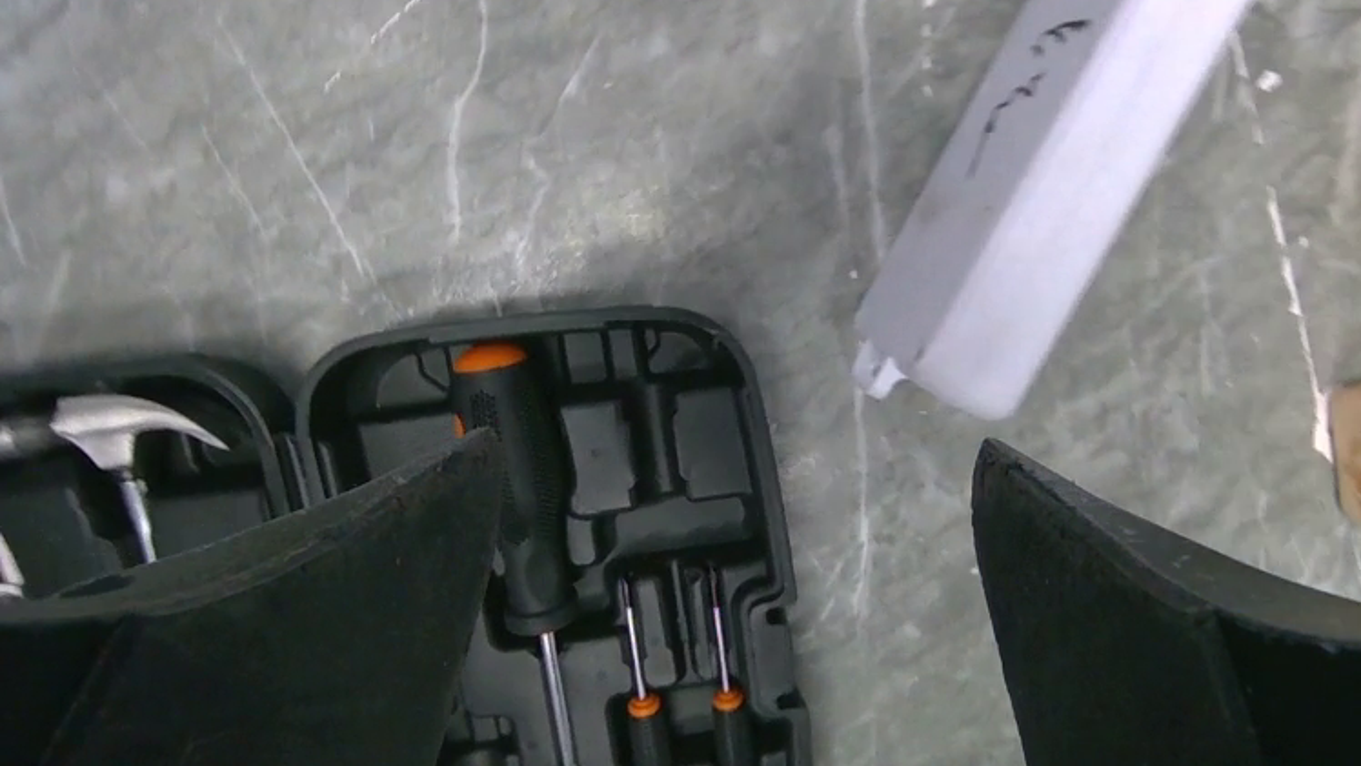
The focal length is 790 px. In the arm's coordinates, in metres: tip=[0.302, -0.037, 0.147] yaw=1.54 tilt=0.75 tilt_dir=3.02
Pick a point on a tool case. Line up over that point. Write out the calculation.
Tool case: pixel (601, 515)
Where the gripper would land: (723, 363)
Offset right in the image ≈ -0.041 m
Offset up in the image ≈ -0.052 m
Image right, in the arm's axes = (cos(yaw), sin(yaw)) = (cos(1.54), sin(1.54)) = (0.031, 1.000)
Image up, in the arm's axes = (-sin(yaw), cos(yaw)) = (-1.000, 0.031)
Move = offset right × image right + offset up × image up = -0.041 × (0.031, 1.000) + (-0.052) × (-1.000, 0.031) = (0.051, -0.043) m
New position = tip + move = (0.302, -0.037) + (0.051, -0.043) = (0.353, -0.080) m
Length of the move = √(0.051² + (-0.043)²) = 0.067 m
Lined up to begin with (within 0.02 m)? 0.067 ≥ 0.02, so no
